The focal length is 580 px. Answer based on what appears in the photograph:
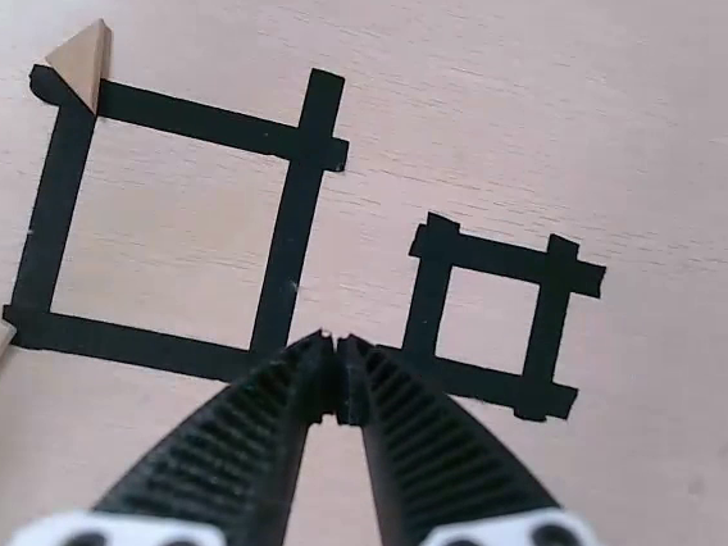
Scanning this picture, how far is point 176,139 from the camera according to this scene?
11.80 inches

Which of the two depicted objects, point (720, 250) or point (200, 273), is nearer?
point (200, 273)

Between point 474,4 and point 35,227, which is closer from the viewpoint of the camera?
point 35,227

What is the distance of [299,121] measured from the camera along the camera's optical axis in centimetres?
30.7

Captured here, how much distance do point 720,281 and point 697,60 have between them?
0.419ft

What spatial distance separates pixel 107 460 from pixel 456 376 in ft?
0.600

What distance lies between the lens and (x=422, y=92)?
0.315 m

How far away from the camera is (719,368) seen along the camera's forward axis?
33.1 cm

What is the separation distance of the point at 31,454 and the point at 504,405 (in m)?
0.241

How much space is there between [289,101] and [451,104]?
0.088 meters

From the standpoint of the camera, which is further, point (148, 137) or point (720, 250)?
point (720, 250)

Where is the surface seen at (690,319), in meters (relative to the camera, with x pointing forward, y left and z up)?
(0.330, -0.185, -0.027)

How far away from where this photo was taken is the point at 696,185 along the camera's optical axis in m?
0.331

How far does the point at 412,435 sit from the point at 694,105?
320 millimetres

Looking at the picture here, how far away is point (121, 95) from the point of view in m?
0.297

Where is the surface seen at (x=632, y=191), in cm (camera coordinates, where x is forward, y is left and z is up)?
(32.7, -15.2, 4.6)

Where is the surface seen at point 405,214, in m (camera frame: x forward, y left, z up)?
(0.313, -0.023, 0.032)

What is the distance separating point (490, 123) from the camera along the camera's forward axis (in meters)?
0.319

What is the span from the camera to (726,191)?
1.092ft

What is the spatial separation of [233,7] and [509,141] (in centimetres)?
16.3

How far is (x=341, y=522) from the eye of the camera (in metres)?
0.308
